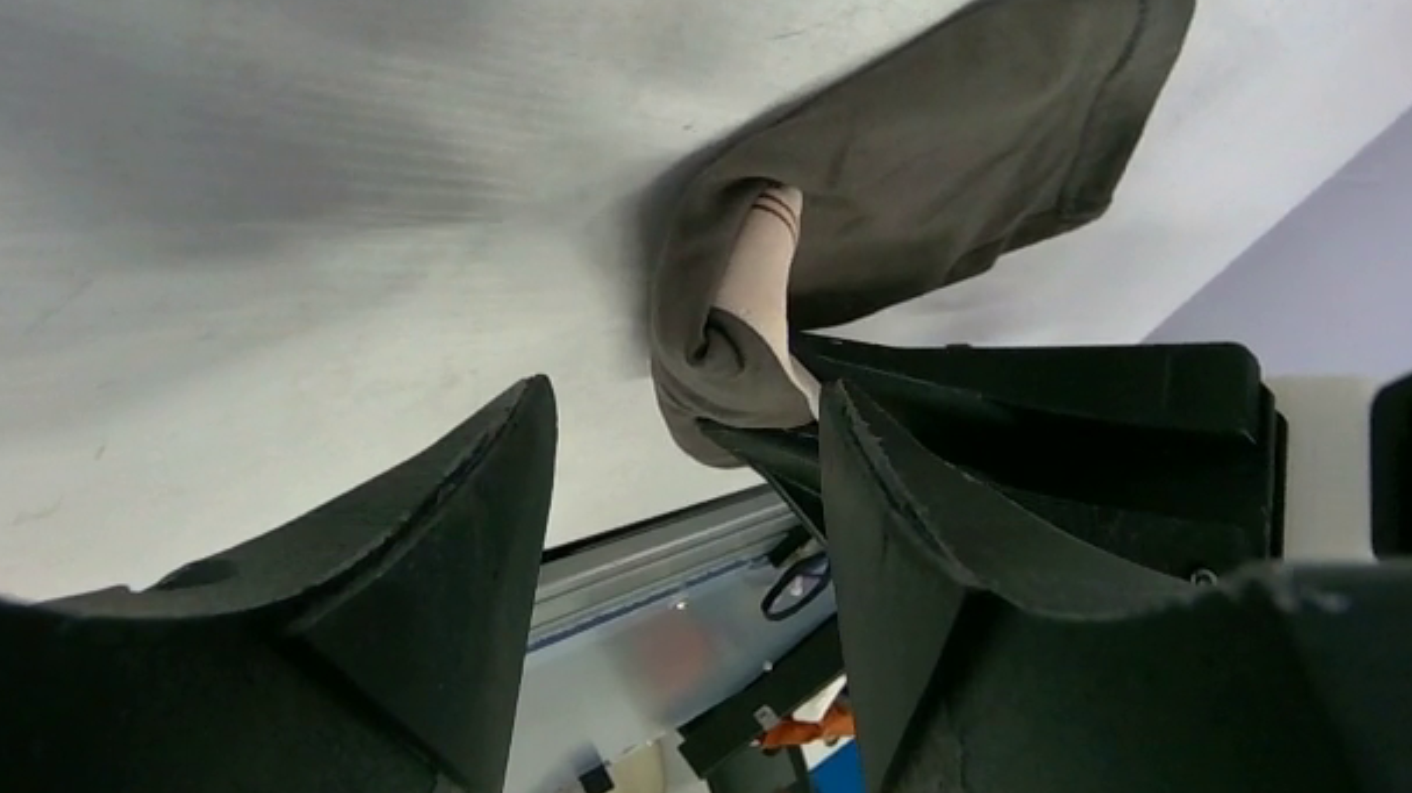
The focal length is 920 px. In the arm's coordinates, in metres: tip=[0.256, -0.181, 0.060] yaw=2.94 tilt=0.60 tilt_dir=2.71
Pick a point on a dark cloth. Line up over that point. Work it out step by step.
Dark cloth: pixel (987, 138)
Spot straight below the gripper: (549, 191)
Offset right in the image ≈ 0.108 m
Offset up in the image ≈ -0.038 m (measured in the arm's xy plane; from this camera angle, the point appears above the landing spot)
Image right, in the arm's axes = (cos(yaw), sin(yaw)) = (cos(2.94), sin(2.94)) = (-0.980, 0.200)
Image up, in the arm's axes = (-sin(yaw), cos(yaw)) = (-0.200, -0.980)
Move = offset right * image right + offset up * image up = 0.108 * (-0.980, 0.200) + (-0.038) * (-0.200, -0.980) = (-0.098, 0.059) m
New position = tip + move = (0.256, -0.181) + (-0.098, 0.059) = (0.158, -0.122) m
Distance to move = sqrt((-0.098)^2 + 0.059^2) = 0.114 m
Lined up to begin with (within 0.02 m)? 0.114 >= 0.02, so no
